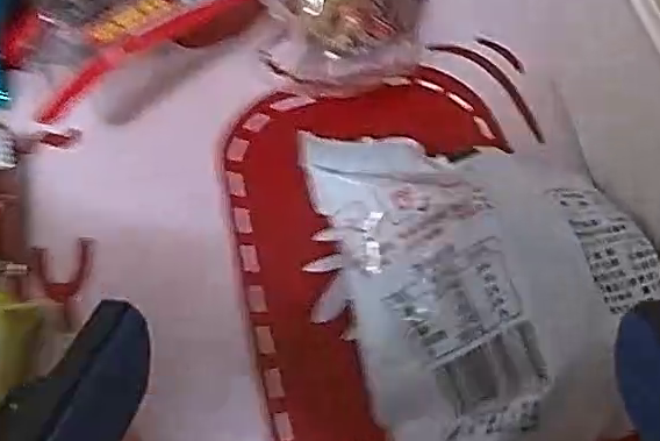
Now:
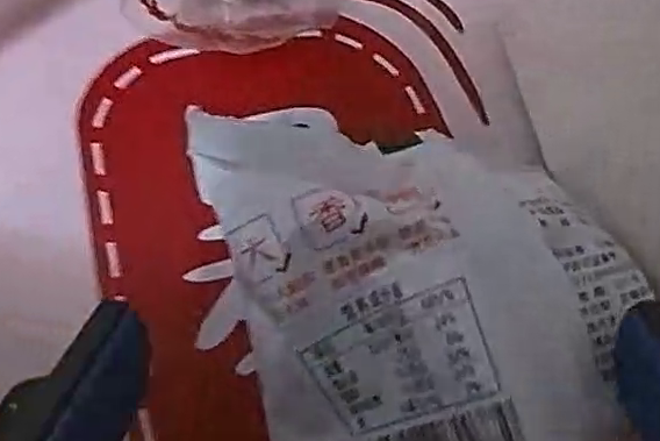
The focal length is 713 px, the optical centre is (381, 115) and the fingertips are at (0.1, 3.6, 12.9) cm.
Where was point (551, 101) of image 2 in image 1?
[586, 121]
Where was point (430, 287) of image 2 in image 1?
[474, 246]
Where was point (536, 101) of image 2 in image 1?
[578, 122]
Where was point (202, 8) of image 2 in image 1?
[313, 66]
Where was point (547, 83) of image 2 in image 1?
[582, 107]
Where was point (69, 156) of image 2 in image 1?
[212, 183]
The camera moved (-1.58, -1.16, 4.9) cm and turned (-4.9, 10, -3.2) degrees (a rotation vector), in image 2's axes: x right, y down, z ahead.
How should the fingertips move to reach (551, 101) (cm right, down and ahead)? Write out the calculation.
Same point in image 1: (586, 121)
Lens distortion: small
With the camera's turn undone = (586, 121) rotated by (4.9, -10, 3.2) degrees = (458, 68)
Shift in x = 458 - 551 = -93 px
Pixels from centre = 458 - 381 = 77 px
Depth = (focal length * move right - pixels from centre * move ahead) / shift = (713 * (-1.58) - 77 * 4.9) / (-93) = (-1126.54 - 377.3) / (-93) = -1503.84 / (-93) = 16.2 cm
Right of the camera = (x - centre x) * depth / focal length = (551 - 381) * 16.2 / 713 = 3.9 cm
Down from the camera = (y - centre y) * depth / focal length = (101 - 115) * 16.2 / 713 = -0.3 cm
From the fingertips = (right, down, depth) - fingertips = (3.9, -0.3, 16.2) - (0.1, 3.6, 12.9) = (3.8, -3.9, 3.3) cm
Between the fingers? no
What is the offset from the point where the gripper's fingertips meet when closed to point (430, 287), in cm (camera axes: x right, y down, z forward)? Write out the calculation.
Same point in image 1: (474, 246)
Lens distortion: small
With the camera's turn undone = (474, 246) rotated by (4.9, -10, 3.2) degrees = (343, 184)
Shift in y = 184 - 287 = -103 px
Pixels from centre = 184 - 115 = 69 px
Depth = (focal length * move down - pixels from centre * move ahead) / shift = (713 * (-1.16) - 69 * 4.9) / (-103) = (-827.08 - 338.1) / (-103) = -1165.18 / (-103) = 11.3 cm
Right of the camera = (x - centre x) * depth / focal length = (430 - 381) * 11.3 / 713 = 0.8 cm
Down from the camera = (y - centre y) * depth / focal length = (287 - 115) * 11.3 / 713 = 2.7 cm
From the fingertips = (right, down, depth) - fingertips = (0.8, 2.7, 11.3) - (0.1, 3.6, 12.9) = (0.7, -0.9, -1.6) cm
Between the fingers? maybe
